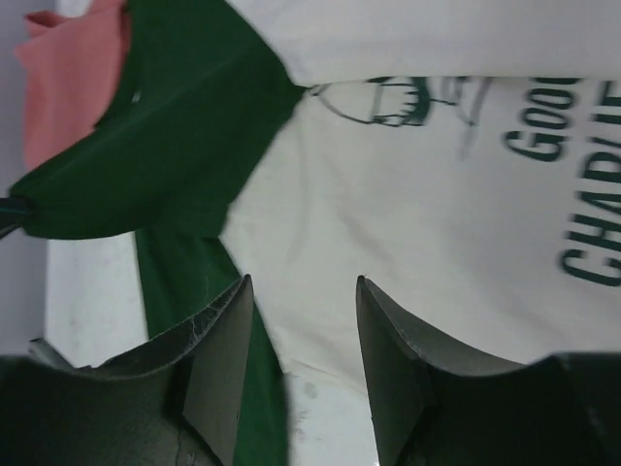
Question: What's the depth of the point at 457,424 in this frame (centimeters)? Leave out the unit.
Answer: 5.5

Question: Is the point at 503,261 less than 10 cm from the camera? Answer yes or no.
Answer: no

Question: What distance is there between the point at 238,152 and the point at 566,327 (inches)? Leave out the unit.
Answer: 10.1

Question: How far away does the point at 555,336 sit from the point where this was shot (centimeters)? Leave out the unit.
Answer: 19.9

